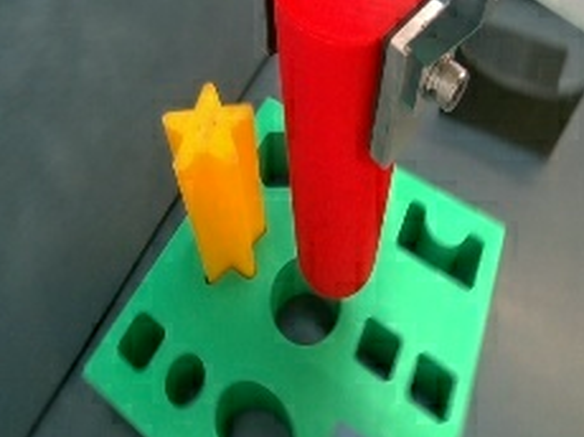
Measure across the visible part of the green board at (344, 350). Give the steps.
Actual size ≈ 23.0 cm
Endpoints: (163, 254), (466, 415)
Size in the image = sqrt((466 - 163)^2 + (415 - 254)^2) = 343 px
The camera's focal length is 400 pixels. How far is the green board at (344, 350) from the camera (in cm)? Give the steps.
Depth = focal length * actual size / size in the image = 400 * 23.0 / 343 = 26.8 cm
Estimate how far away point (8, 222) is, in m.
0.29
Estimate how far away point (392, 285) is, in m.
0.30
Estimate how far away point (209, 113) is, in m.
0.24
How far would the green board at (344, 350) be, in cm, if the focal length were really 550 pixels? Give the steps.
Depth = focal length * actual size / size in the image = 550 * 23.0 / 343 = 36.9 cm
